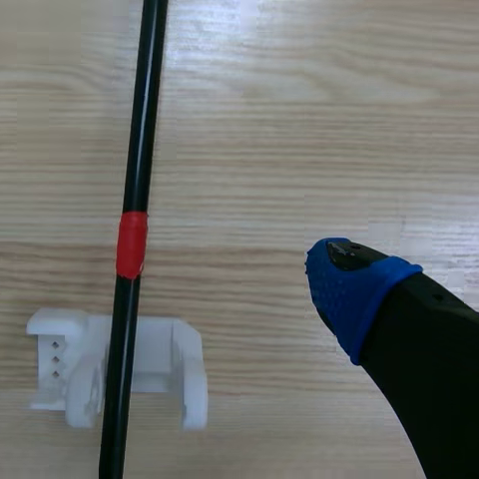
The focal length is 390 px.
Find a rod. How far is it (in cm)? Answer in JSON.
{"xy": [138, 150], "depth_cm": 18.2}
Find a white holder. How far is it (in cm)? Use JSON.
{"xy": [155, 357], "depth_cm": 20.3}
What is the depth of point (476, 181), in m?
0.214
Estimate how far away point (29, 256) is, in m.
0.211
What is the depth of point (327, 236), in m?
0.215
